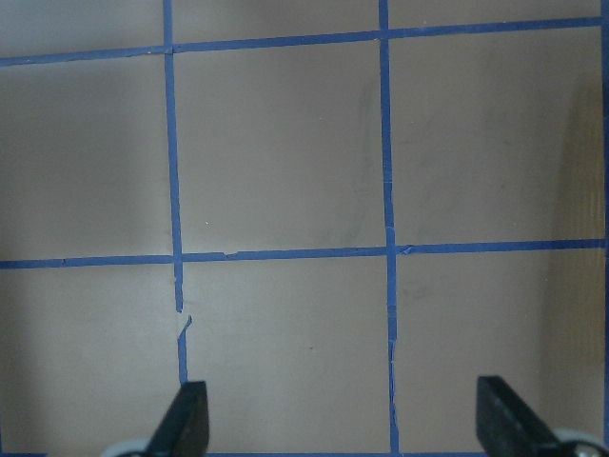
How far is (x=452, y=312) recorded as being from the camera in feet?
1.613

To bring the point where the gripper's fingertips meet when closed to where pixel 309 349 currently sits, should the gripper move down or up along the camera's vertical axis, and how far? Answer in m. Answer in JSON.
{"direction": "down", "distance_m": 0.079}

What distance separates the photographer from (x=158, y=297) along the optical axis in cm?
51.4

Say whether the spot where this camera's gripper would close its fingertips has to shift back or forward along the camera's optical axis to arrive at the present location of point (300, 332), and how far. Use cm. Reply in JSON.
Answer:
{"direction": "forward", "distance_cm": 34.4}

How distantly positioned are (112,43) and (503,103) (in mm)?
440

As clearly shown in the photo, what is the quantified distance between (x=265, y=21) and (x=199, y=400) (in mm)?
453

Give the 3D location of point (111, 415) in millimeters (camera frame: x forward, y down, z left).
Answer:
(525, 221, 231)

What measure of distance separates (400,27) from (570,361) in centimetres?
41.1

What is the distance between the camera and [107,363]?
0.522 m

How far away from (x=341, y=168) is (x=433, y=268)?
5.92 inches

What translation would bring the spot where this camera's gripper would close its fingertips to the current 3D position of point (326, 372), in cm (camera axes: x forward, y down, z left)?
(34.4, 10.5, -1.2)

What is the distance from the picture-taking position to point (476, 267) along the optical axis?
0.487 metres

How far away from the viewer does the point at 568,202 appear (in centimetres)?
47.7

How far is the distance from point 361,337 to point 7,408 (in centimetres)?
43.8

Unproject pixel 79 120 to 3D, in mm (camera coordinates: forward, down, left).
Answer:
(508, -127, 261)

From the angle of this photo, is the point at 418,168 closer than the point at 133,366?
Yes

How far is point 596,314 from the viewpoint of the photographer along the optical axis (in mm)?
481

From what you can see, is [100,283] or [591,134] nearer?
[591,134]

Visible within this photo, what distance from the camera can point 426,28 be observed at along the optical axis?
18.79 inches

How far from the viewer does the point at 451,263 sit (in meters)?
0.489

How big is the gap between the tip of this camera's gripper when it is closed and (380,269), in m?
0.342

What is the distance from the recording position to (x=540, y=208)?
0.479 meters

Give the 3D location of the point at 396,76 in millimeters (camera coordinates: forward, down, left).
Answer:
(482, -168, -99)

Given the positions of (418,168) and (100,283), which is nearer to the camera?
(418,168)

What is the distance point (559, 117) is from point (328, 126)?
24.7cm
